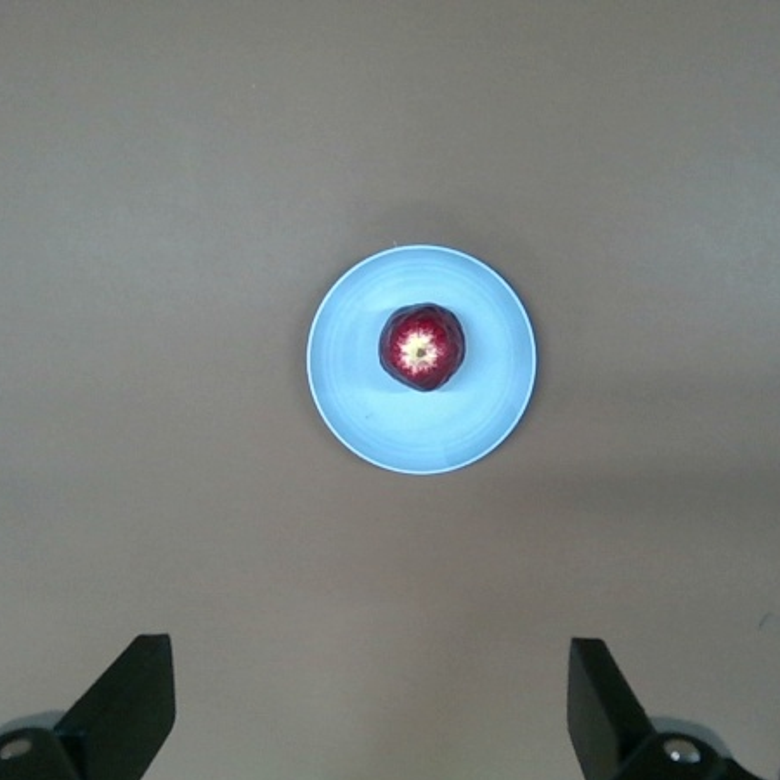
tool-frame planar end effector move to the apple at (422, 347): Right by 1.7 centimetres / up by 8.9 centimetres
the apple at (422, 347) distance from lens: 51.9 centimetres
